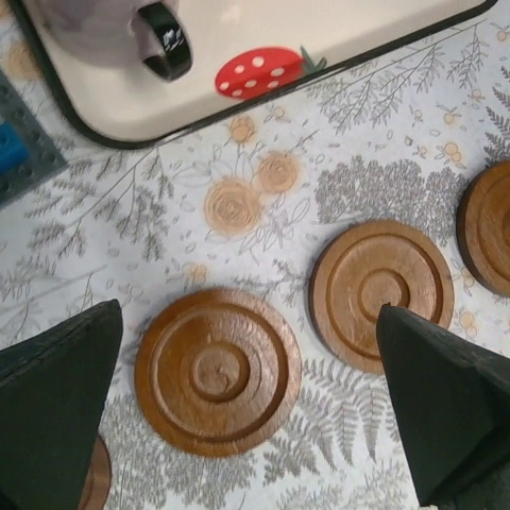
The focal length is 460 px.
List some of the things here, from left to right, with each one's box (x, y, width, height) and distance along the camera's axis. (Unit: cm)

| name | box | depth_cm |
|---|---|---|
| white tray | [11, 0, 485, 149] | 29.9 |
| white mug | [39, 0, 153, 81] | 25.9 |
| round brown wooden coaster | [135, 289, 166, 168] | 30.2 |
| round brown wooden coaster | [309, 220, 145, 153] | 32.6 |

